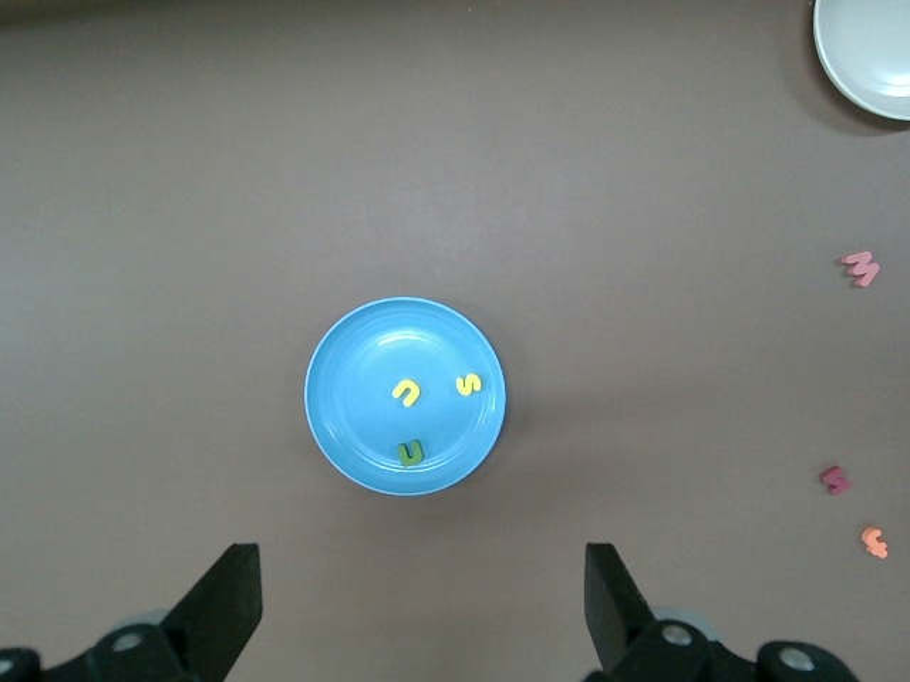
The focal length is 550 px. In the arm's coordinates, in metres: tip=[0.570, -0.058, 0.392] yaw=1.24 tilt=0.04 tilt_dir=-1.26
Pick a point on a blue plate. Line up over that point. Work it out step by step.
Blue plate: pixel (356, 412)
Spot straight below the gripper: (461, 366)
Gap right in the picture ≈ -0.107 m
Gap up in the picture ≈ -0.044 m
Picture right, in the arm's axes = (cos(yaw), sin(yaw)) = (cos(1.24), sin(1.24)) = (0.325, 0.946)
Picture up, in the arm's axes = (-sin(yaw), cos(yaw)) = (-0.946, 0.325)
Move = gap right × picture right + gap up × picture up = -0.107 × (0.325, 0.946) + (-0.044) × (-0.946, 0.325) = (0.007, -0.116) m
Goal = tip + move = (0.570, -0.058) + (0.007, -0.116) = (0.577, -0.174) m
Length of the move = √(0.007² + (-0.116)²) = 0.116 m
Lined up already (within 0.02 m)? 0.116 ≥ 0.02, so no
